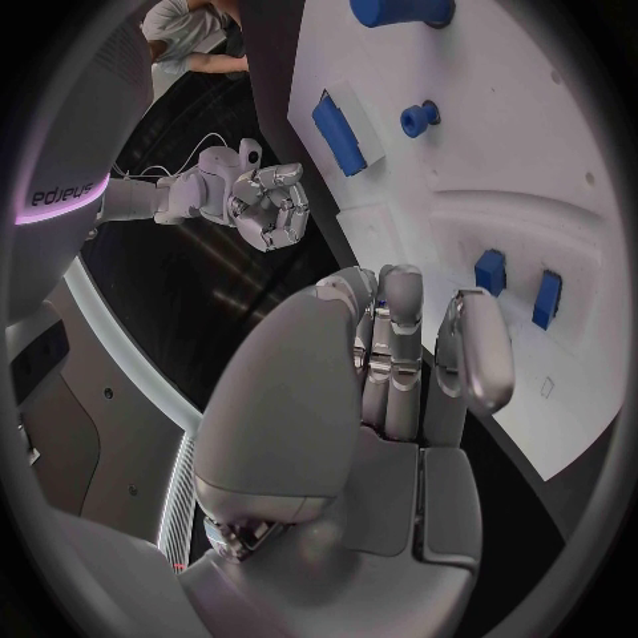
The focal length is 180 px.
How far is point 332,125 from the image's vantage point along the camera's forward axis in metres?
0.119

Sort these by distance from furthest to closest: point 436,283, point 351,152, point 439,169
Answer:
point 436,283 > point 351,152 > point 439,169

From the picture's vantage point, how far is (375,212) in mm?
188

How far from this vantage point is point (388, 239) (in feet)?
0.642

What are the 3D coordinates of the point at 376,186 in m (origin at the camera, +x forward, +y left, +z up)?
(0.173, -0.060, 0.118)

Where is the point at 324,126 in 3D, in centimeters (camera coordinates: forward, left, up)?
(12.3, -0.3, 13.5)

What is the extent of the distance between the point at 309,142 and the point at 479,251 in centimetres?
26.5

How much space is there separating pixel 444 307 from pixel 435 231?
0.284 ft

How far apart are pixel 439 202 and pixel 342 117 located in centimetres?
9.7

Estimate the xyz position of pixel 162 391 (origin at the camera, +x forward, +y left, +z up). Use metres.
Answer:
(0.997, 1.167, -0.414)

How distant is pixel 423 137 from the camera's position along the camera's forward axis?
81 mm

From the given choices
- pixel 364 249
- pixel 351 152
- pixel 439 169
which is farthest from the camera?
pixel 364 249

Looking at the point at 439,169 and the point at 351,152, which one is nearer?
the point at 439,169

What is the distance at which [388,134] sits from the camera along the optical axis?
0.112m

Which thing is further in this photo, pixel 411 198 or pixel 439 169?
pixel 411 198

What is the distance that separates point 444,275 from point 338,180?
0.189m

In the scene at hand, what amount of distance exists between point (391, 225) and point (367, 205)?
0.144 ft

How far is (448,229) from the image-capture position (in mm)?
109

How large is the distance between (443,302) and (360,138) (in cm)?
15.9

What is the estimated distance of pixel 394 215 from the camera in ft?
0.581

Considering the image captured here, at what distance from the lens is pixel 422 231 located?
0.494ft

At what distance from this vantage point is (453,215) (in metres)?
0.100

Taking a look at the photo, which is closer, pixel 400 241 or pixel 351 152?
pixel 351 152
